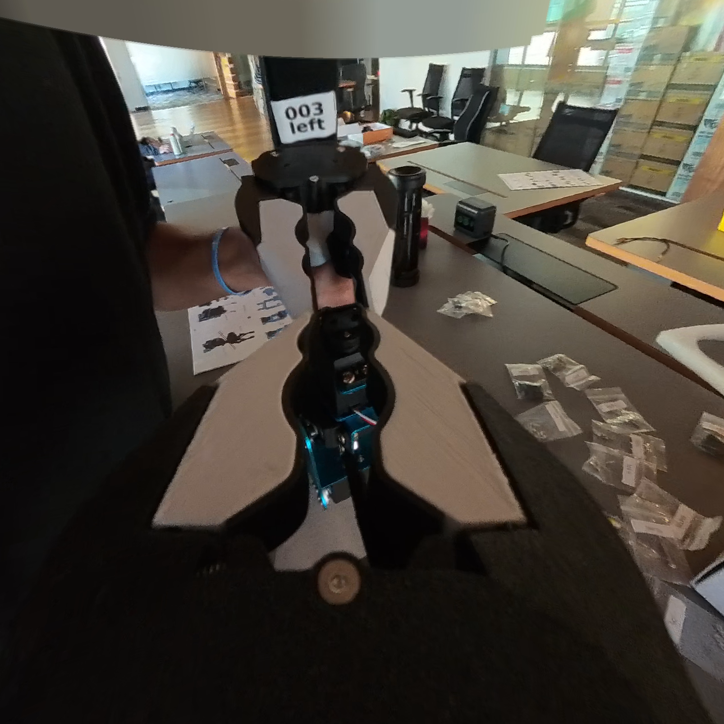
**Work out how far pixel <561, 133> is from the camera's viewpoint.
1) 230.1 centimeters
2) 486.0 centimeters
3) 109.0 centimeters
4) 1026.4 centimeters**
1) 230.1 centimeters

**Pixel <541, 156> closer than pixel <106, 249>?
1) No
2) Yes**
1) No

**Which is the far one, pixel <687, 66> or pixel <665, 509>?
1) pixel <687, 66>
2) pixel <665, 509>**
1) pixel <687, 66>

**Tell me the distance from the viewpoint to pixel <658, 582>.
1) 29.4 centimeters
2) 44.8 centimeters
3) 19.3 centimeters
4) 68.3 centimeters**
1) 29.4 centimeters

